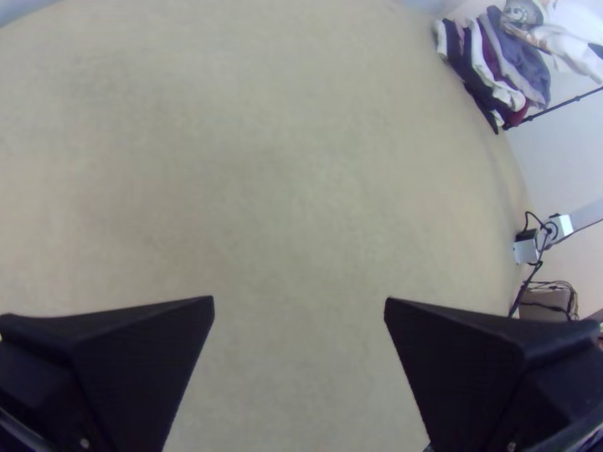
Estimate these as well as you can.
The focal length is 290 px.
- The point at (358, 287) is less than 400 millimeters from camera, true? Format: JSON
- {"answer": true}
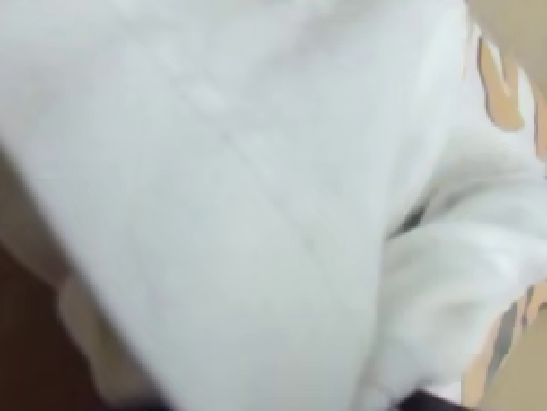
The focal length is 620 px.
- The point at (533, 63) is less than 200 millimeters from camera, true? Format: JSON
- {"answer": false}
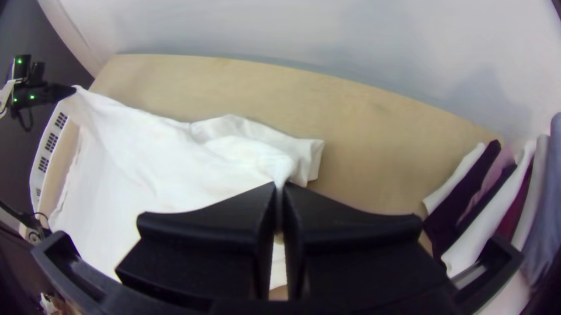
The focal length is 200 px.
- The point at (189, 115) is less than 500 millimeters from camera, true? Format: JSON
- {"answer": true}
